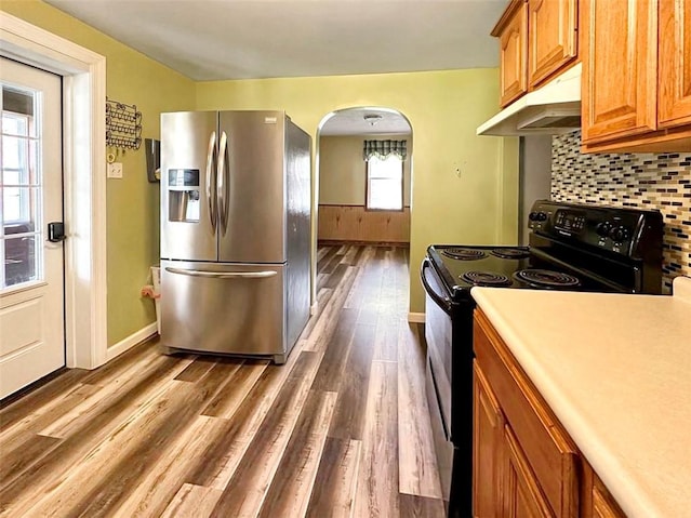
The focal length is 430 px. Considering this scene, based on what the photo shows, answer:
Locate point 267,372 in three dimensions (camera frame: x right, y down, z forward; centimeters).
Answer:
(-52, 75, 286)

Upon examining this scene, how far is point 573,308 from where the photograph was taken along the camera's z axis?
115cm

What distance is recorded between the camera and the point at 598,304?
119cm

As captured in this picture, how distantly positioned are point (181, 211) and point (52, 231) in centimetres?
76

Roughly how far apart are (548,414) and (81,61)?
3.03m

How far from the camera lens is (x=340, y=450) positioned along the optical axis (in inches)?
78.1

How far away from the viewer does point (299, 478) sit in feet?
5.83

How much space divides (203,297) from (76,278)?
2.62 feet

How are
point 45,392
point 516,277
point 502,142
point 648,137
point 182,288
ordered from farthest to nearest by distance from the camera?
1. point 502,142
2. point 182,288
3. point 45,392
4. point 516,277
5. point 648,137

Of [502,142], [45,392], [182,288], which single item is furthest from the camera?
[502,142]

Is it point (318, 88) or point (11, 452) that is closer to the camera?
point (11, 452)

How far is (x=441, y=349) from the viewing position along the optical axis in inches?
67.6

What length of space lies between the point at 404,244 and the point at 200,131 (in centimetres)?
693

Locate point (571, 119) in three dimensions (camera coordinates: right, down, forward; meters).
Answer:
(1.02, -0.63, 1.94)

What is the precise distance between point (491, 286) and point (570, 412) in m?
0.88

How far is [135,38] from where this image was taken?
9.53ft

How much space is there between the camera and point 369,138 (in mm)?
9195

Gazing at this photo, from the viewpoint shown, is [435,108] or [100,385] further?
[435,108]

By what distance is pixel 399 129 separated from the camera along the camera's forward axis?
829cm

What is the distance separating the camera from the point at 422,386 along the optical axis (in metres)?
2.64

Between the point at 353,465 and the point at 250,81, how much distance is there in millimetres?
3368

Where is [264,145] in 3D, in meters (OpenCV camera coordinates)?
(-0.53, -0.75, 2.83)
